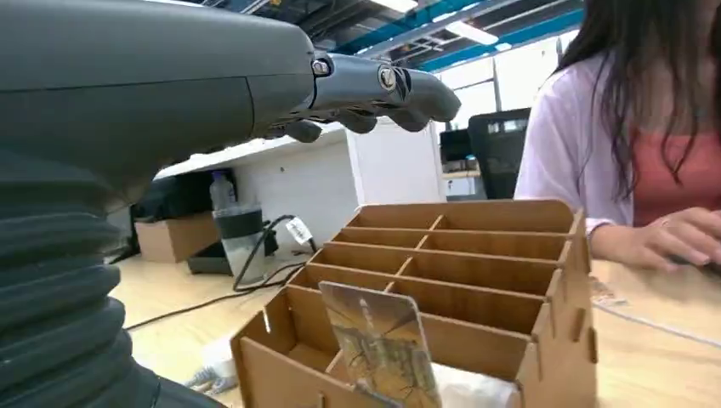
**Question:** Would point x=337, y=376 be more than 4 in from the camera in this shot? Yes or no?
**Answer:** yes

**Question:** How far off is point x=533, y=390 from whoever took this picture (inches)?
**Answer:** 6.1 in

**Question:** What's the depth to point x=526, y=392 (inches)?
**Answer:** 5.9 in

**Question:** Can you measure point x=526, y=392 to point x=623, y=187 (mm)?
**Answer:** 529 mm

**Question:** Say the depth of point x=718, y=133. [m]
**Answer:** 0.490 m

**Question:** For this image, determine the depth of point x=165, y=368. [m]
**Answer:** 0.401 m

